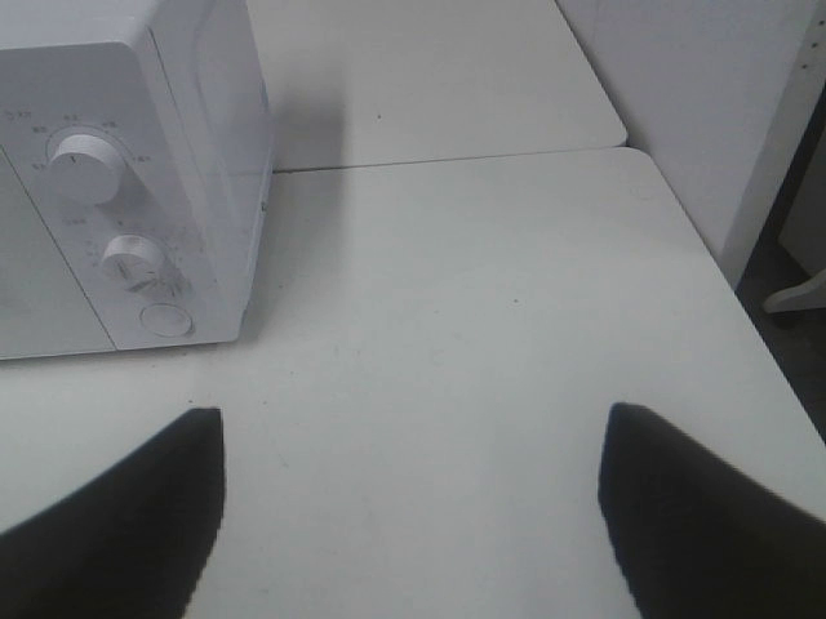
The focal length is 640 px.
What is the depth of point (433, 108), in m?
0.76
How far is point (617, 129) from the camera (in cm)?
71.2
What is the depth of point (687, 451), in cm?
9.7
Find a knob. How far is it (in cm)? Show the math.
Location: (87, 167)
Edge pixels: (76, 200), (96, 137)
Size in pixels = √((96 − 76)² + (200 − 137)²) = 66 px
Physical size ≈ 3.9 cm
Depth = focal length × physical size / size in pixels = 640 × 3.9 / 66 = 37.8 cm
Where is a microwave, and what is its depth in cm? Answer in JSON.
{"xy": [136, 119], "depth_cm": 36.1}
